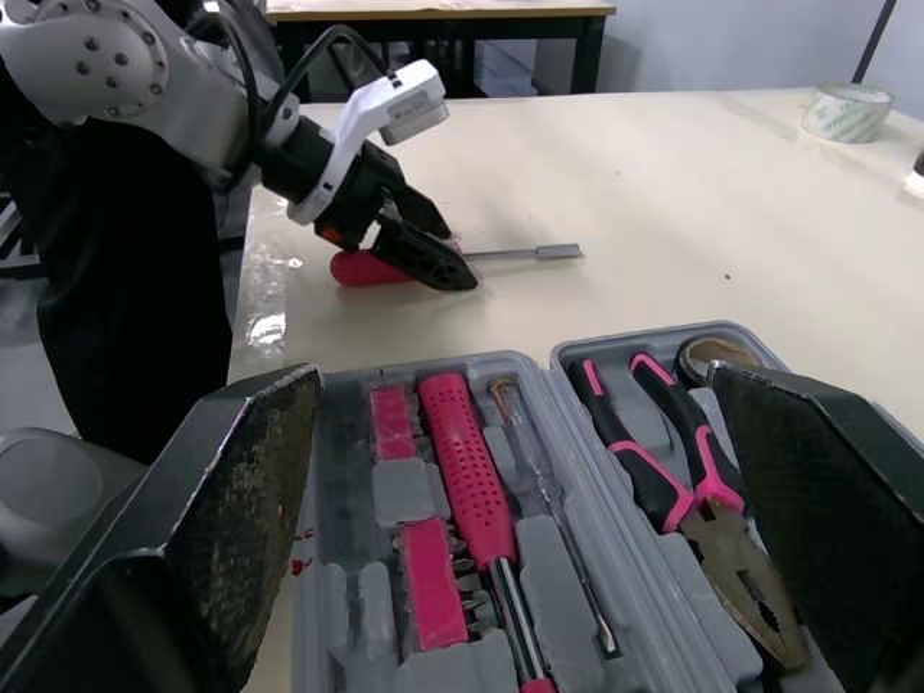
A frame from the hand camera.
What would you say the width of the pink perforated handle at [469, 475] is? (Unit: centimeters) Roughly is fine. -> 2
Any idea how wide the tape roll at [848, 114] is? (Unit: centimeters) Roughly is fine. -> 8
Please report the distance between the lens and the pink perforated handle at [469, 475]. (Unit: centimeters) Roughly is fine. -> 23
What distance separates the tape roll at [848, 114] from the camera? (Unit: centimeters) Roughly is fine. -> 63
